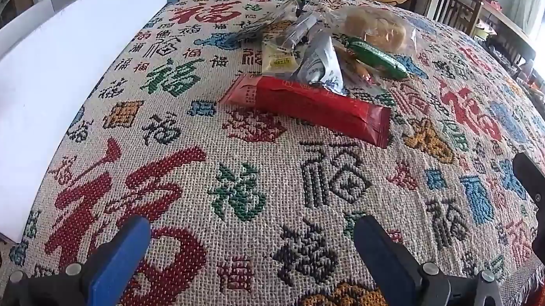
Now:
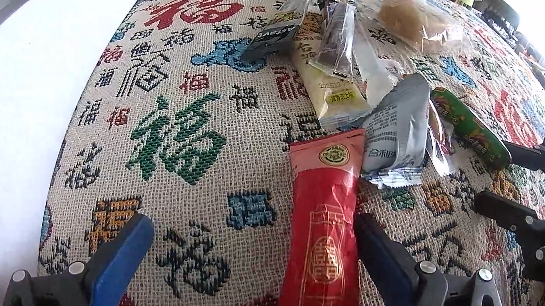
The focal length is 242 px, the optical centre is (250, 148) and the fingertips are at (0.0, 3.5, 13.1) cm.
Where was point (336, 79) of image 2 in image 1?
[281, 52]
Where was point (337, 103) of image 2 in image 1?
[278, 65]
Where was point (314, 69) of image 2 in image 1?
[267, 47]
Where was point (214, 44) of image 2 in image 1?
[211, 34]
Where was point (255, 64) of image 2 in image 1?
[233, 46]
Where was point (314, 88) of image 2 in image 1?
[263, 56]
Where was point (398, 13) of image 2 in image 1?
[354, 18]
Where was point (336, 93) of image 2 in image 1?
[278, 60]
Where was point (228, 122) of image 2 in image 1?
[205, 71]
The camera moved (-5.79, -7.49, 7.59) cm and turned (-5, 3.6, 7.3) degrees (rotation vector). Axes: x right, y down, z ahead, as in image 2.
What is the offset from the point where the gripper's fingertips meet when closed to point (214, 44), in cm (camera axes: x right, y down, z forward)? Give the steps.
In image 1: (211, 34)
Lens distortion: too large to triangulate
Depth by eye ≈ 20.2 cm
Right of the camera ≈ -3.2 cm
Down from the camera ≈ -9.3 cm
Offset = (right, down, depth) - fingertips = (-3.2, -9.3, 20.2) - (0.0, 3.5, 13.1) = (-3.2, -12.8, 7.1) cm
Would the fingertips close on that exact spot? no
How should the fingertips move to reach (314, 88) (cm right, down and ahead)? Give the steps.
In image 1: (263, 56)
Lens distortion: small
Without the rotation = (263, 56) rotated by (5, -3.6, -7.3) degrees = (234, 31)
Disparity in x = 234 - 314 = -80 px
Pixels from centre = 234 - 250 = -16 px
Depth = (focal length * move right - pixels from centre * move ahead) / disparity = (242 * (-5.79) - (-16) * 7.59) / (-80) = (-1401.18 - (-121.44)) / (-80) = -1279.74 / (-80) = 16.0 cm
Right of the camera ≈ 4.5 cm
Down from the camera ≈ -4.1 cm
Offset = (right, down, depth) - fingertips = (4.5, -4.1, 16.0) - (0.0, 3.5, 13.1) = (4.5, -7.6, 2.9) cm
Would the fingertips close on that exact spot? no
